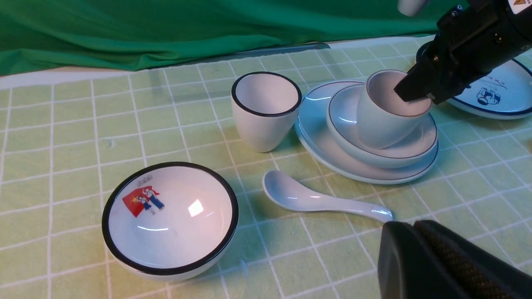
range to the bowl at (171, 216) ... 15 in
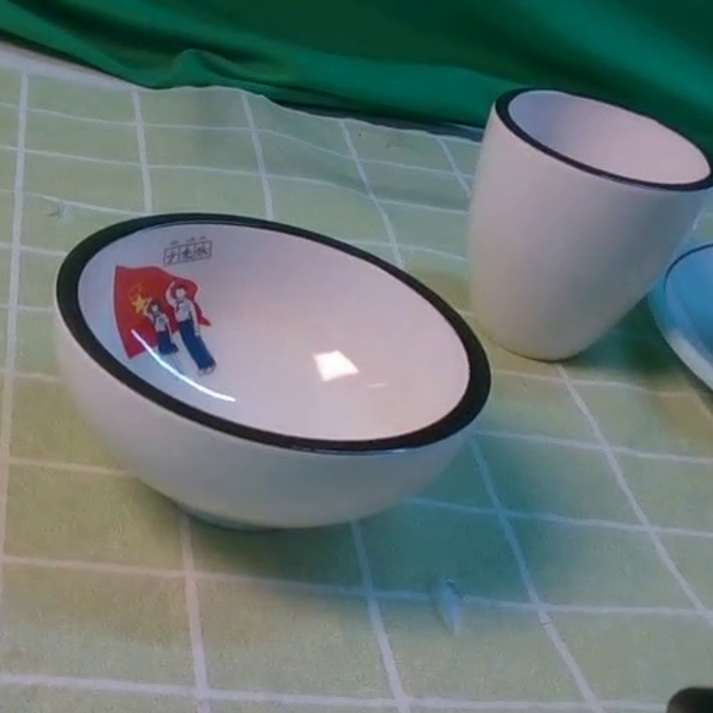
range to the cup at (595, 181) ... 16 in
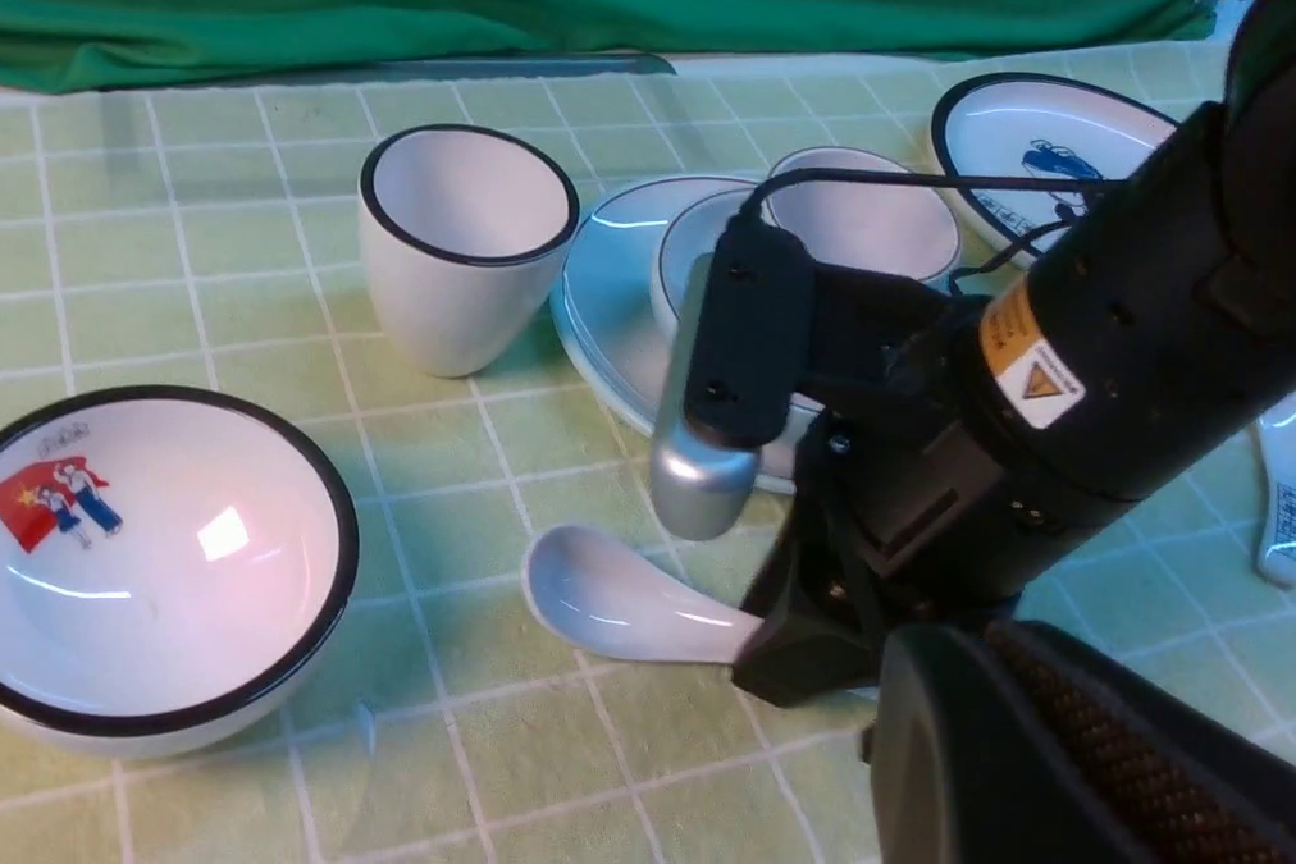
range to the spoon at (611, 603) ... 15 in
